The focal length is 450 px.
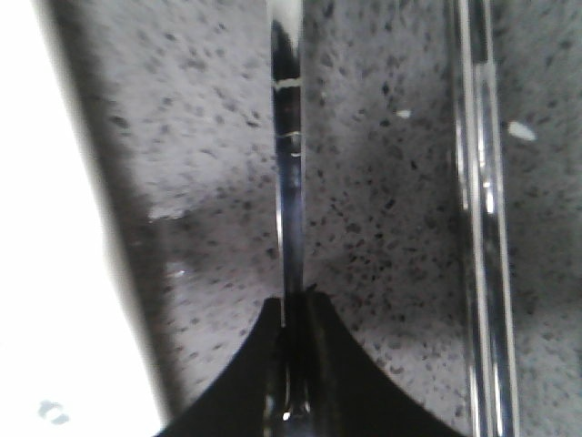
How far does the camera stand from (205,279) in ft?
0.437

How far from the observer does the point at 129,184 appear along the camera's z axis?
126mm

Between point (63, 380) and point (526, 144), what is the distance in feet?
0.503

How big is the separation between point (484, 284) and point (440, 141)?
0.043m

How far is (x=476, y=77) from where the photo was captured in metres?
0.112

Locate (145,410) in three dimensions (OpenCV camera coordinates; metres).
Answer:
(-0.046, 0.064, 0.144)

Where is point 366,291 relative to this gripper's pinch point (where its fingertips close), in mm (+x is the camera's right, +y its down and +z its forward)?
(20, -7, 15)

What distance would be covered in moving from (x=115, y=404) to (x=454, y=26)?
147 millimetres

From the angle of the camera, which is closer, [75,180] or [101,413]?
[75,180]

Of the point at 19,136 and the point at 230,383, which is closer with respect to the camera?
the point at 230,383

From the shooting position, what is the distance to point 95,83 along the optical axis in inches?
4.69

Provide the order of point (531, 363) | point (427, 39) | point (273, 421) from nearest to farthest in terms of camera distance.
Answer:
point (273, 421) → point (427, 39) → point (531, 363)

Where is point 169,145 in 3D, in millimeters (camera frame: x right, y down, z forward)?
(-32, -17, 123)

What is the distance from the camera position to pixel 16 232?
0.130 meters

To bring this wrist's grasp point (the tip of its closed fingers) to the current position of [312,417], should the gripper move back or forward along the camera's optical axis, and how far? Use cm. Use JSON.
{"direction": "back", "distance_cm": 3.4}

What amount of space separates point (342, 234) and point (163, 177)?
5.3 cm

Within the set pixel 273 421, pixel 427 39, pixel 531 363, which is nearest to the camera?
pixel 273 421

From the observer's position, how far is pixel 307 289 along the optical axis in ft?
0.434

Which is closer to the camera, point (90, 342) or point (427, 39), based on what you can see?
point (427, 39)

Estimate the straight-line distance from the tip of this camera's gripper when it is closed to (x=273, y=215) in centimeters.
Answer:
3.2

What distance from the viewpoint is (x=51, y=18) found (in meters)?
0.114

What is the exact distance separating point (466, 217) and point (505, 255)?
0.59 inches

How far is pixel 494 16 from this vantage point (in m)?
0.111

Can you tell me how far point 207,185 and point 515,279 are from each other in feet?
0.299

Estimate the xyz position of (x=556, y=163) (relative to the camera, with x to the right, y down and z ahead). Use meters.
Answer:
(0.071, -0.012, 0.120)

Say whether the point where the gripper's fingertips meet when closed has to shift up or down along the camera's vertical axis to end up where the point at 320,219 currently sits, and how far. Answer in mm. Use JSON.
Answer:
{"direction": "up", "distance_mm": 29}

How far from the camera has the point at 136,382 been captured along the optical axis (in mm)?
142
